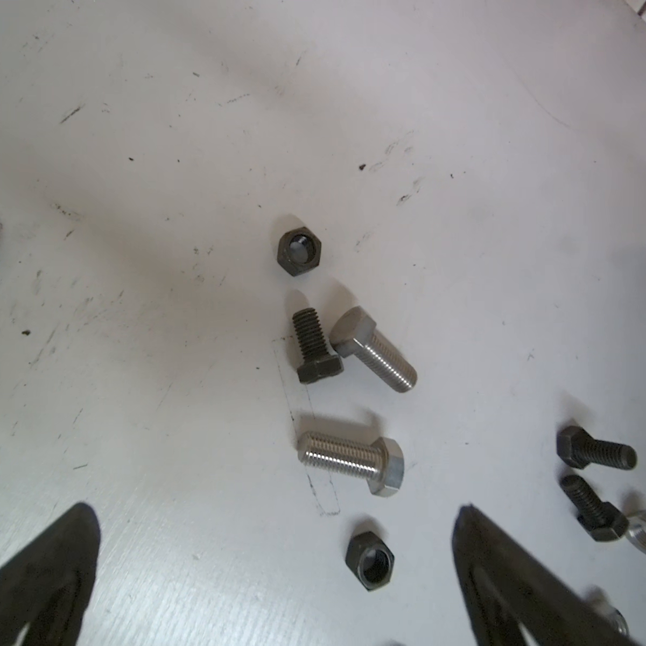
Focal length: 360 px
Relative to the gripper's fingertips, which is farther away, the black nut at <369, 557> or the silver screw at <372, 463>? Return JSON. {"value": "black nut"}
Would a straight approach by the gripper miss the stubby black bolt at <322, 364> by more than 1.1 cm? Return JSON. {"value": true}
